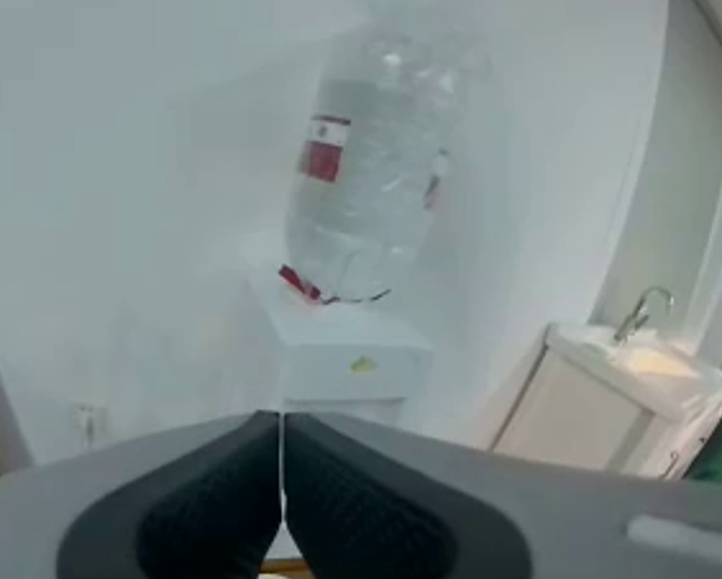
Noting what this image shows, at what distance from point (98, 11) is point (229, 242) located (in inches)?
20.54

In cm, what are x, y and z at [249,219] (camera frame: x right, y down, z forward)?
(-22.4, -14.2, 75.3)

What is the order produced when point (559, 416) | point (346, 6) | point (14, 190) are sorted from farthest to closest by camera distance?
1. point (559, 416)
2. point (346, 6)
3. point (14, 190)

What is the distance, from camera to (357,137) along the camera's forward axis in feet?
1.800

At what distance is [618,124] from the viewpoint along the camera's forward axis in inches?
45.56

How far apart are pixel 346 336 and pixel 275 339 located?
113 mm

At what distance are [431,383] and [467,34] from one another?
911mm

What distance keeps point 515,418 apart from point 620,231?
77.8cm

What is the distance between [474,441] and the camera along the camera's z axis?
54.90 inches

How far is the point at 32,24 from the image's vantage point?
43.1cm

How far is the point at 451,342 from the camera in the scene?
1131mm

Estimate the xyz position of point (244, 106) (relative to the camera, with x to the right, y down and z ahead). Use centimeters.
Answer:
(-21.6, -35.0, 66.1)

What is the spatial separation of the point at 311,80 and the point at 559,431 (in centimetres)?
129.9

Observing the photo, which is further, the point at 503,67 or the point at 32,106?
the point at 503,67

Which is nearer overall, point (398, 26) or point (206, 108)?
point (398, 26)

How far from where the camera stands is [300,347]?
559 millimetres

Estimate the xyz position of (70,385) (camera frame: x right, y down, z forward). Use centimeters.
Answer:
(-64.3, 24.4, 72.7)

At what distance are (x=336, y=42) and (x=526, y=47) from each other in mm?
541

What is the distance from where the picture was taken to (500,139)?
945mm

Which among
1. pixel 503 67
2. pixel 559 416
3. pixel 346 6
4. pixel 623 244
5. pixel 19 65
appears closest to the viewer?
pixel 19 65

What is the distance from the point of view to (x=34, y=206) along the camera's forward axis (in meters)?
0.563

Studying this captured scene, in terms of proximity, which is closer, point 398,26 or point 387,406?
point 398,26

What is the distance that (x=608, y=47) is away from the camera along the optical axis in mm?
1024
